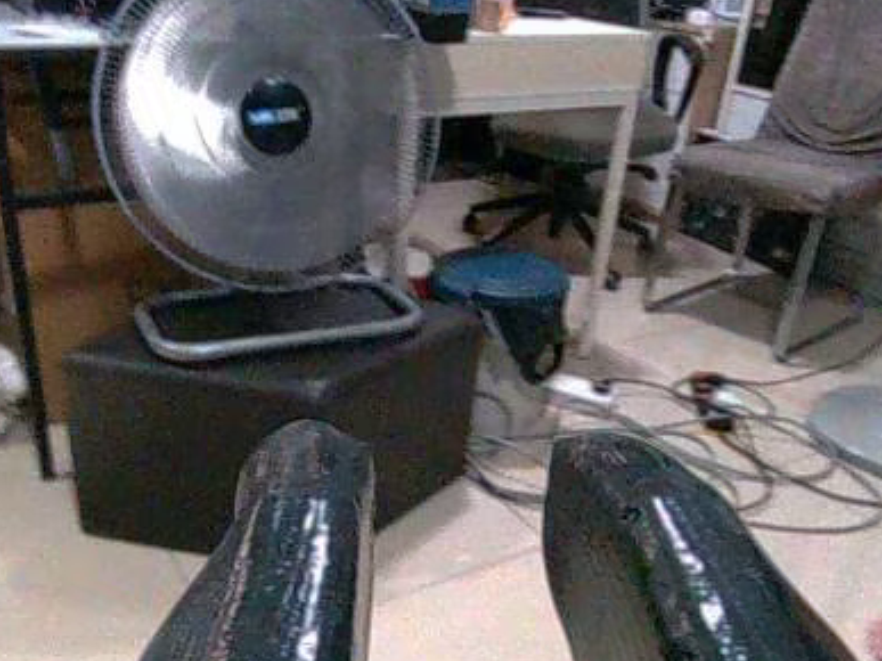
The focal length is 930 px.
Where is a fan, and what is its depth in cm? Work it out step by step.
Position in the image: (265, 137)
Opposite edges: (104, 163), (429, 117)
Span in pixels = √((429 − 104)² + (163 − 117)²) = 328 px
True span ≈ 40.0 cm
Distance from the camera = focal length × true span ÷ span in pixels = 930 × 40.0 ÷ 328 = 113.4 cm
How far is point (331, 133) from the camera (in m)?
1.128
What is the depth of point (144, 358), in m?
1.148
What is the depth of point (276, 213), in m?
1.140
